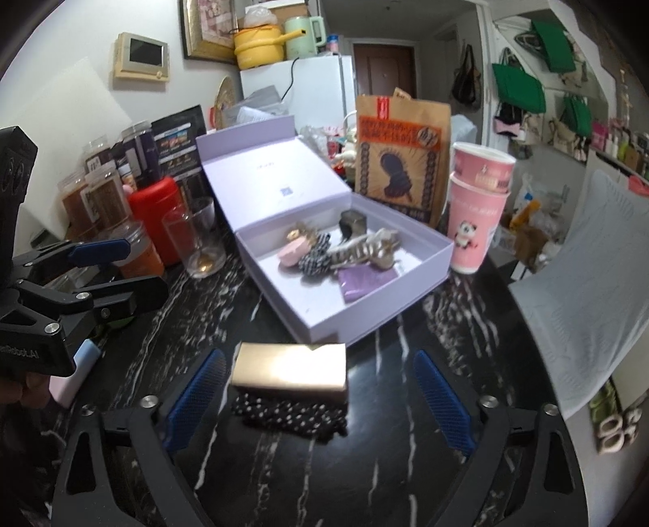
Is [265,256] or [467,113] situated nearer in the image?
[265,256]

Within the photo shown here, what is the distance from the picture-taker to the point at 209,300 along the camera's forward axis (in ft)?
1.093

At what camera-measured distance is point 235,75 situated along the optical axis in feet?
2.991

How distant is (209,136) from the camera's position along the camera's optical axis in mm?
404

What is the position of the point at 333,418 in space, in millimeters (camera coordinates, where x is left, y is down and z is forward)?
(-11, 114, 179)

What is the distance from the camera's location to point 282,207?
15.34 inches

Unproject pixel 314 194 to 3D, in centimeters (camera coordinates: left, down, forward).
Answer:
(1.0, -14.1, 41.4)

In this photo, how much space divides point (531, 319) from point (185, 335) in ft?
2.675

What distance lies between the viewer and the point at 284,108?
0.599m

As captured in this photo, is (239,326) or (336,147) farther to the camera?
(336,147)

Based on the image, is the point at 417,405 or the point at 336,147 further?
the point at 336,147

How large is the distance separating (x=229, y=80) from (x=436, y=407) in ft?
3.136

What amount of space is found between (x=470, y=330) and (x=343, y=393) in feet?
0.567

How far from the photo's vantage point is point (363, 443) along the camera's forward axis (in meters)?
0.176

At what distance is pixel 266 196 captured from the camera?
0.399 m

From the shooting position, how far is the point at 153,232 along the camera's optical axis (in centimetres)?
35.6

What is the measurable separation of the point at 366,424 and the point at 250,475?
113 millimetres
